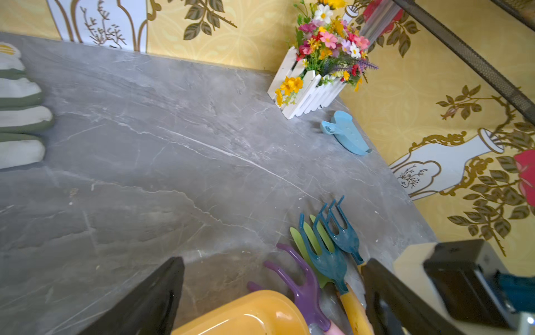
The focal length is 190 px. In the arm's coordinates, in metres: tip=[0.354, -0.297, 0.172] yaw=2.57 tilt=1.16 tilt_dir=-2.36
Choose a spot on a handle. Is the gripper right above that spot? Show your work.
Handle: pixel (355, 312)
Spot straight below the gripper: (205, 293)
Offset right in the picture ≈ 0.194 m
Offset up in the picture ≈ -0.018 m
Picture right, in the arm's axes = (cos(yaw), sin(yaw)) = (cos(2.57), sin(2.57)) = (-0.841, 0.541)
Picture up, in the arm's axes = (-sin(yaw), cos(yaw)) = (-0.541, -0.841)
Move = offset right · picture right + offset up · picture up = 0.194 · (-0.841, 0.541) + (-0.018) · (-0.541, -0.841) = (-0.153, 0.120) m
New position = tip + move = (0.354, -0.297) + (-0.153, 0.120) = (0.201, -0.177) m
Length of the move = √((-0.153)² + 0.120²) = 0.194 m
Lined up (within 0.02 m)? 0.194 ≥ 0.02, so no
